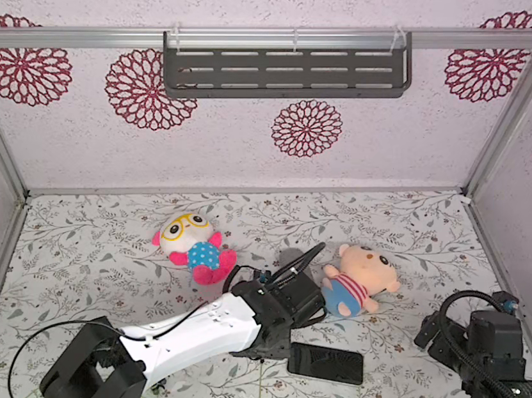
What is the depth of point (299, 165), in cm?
123.6
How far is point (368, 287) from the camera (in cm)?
97.2
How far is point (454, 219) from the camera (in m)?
1.177
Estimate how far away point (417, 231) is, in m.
1.157
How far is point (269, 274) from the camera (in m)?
0.812
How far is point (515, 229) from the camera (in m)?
1.115
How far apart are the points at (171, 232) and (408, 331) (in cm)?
54.2
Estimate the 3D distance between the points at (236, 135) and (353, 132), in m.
0.284
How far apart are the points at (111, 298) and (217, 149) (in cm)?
44.8
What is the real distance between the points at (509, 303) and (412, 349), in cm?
27.6
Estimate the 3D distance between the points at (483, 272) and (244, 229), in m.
0.554
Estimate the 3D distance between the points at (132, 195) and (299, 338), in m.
0.569
